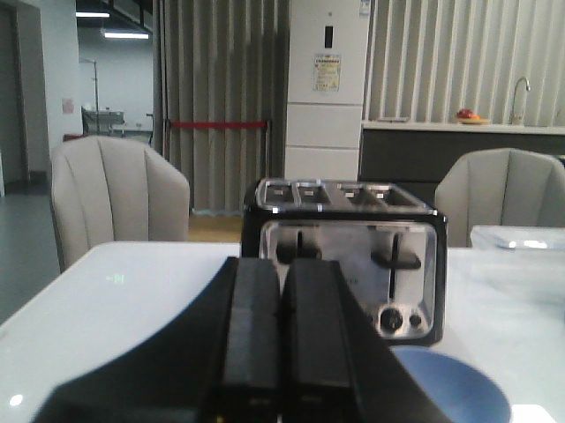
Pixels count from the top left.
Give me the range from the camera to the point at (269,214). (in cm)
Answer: 51.4 cm, roughly.
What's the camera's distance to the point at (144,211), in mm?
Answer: Roughly 1578 mm.
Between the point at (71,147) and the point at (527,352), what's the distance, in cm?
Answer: Somewhere around 133.4 cm.
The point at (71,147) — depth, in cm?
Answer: It's about 138.8 cm away.
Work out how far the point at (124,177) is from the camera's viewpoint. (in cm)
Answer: The depth is 152.6 cm.
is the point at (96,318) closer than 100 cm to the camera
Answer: Yes
